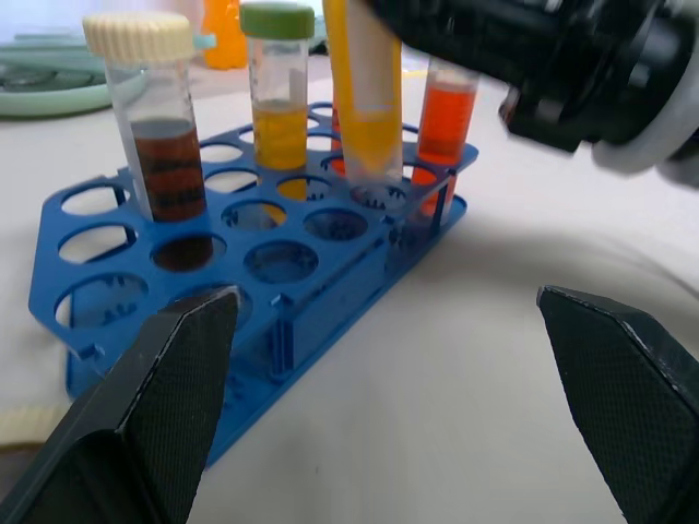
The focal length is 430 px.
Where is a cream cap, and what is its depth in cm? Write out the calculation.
Position in the image: (137, 37)
Opposite edges: (86, 41), (191, 34)
Span in the image = √((191 − 86)² + (41 − 34)²) = 105 px
Actual span ≈ 3.4 cm
Depth = focal length × actual span / span in the image = 430 × 3.4 / 105 = 13.9 cm
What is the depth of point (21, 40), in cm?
47.4
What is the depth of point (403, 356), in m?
0.185
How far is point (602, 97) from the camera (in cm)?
14.3
